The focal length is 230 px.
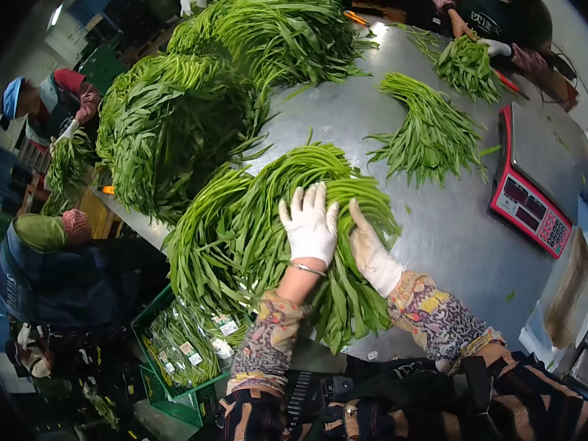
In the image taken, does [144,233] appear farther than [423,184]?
Yes

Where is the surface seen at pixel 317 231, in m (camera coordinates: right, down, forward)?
(0.035, 0.017, 0.338)

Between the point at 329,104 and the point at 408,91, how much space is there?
0.684 ft

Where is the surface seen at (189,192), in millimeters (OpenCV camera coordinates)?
(-258, -69, 514)

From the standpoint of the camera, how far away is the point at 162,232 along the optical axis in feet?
1.847

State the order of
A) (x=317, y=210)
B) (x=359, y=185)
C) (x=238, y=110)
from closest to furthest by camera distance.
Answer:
(x=317, y=210)
(x=359, y=185)
(x=238, y=110)

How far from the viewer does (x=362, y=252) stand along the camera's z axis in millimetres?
351

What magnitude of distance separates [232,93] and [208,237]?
1.126ft

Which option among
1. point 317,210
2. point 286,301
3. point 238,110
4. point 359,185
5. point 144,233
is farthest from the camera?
point 144,233

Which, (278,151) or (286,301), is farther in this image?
(278,151)

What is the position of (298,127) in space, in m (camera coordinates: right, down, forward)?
(0.009, -0.234, 0.533)

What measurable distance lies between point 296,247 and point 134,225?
0.585m

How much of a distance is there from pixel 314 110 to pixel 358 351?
573 mm

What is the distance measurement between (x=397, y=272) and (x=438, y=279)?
0.148 m

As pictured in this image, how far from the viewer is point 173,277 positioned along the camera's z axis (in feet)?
1.428

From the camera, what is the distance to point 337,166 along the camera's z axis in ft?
1.419

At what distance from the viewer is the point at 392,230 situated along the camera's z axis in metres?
0.404

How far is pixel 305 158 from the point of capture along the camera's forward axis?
0.431 metres

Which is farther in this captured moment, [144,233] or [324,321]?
[144,233]

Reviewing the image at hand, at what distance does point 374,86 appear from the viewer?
511 millimetres

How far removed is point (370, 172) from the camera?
457 millimetres

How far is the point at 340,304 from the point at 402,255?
0.164 metres

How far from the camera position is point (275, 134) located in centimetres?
54.2
